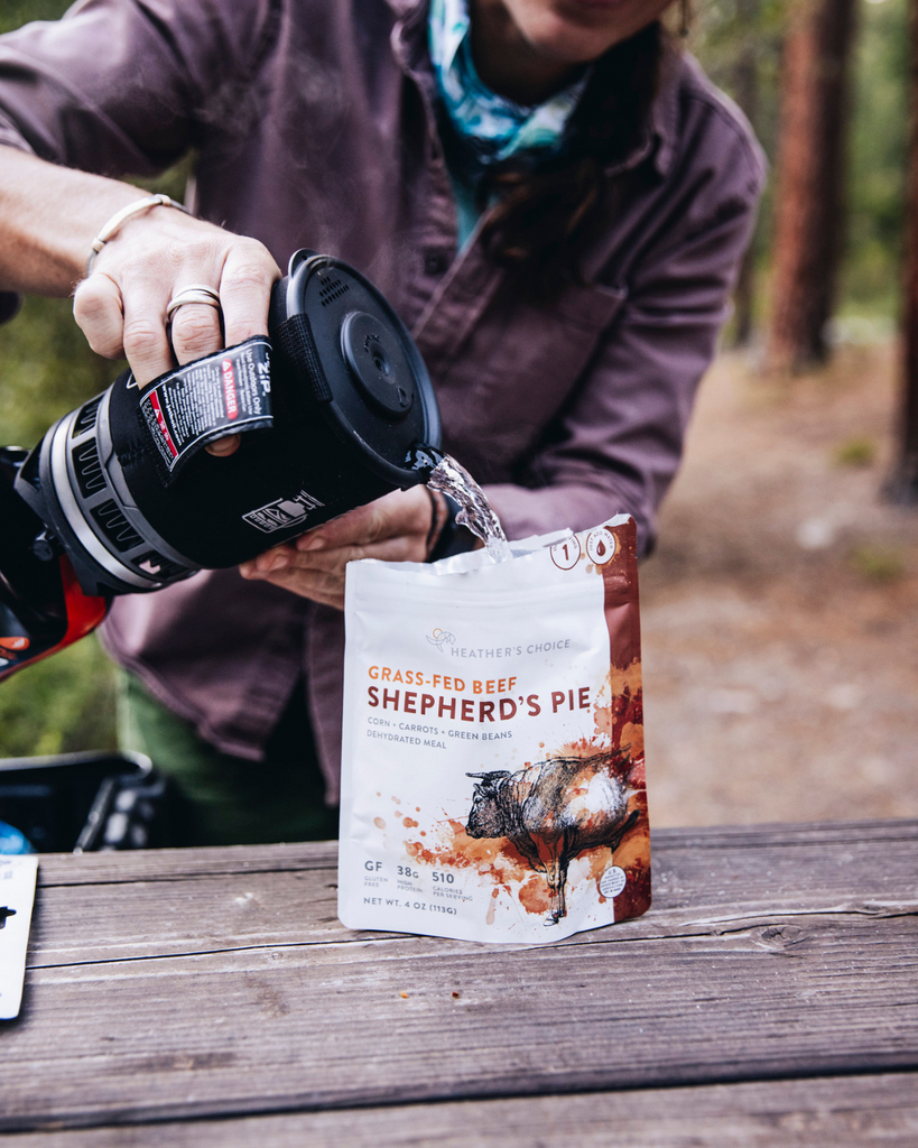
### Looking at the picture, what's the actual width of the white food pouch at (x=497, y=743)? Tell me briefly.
Somewhere near 13.0cm.

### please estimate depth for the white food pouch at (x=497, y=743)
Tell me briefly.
Close to 55.3cm.

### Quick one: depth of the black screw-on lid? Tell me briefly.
Depth: 54.0cm.

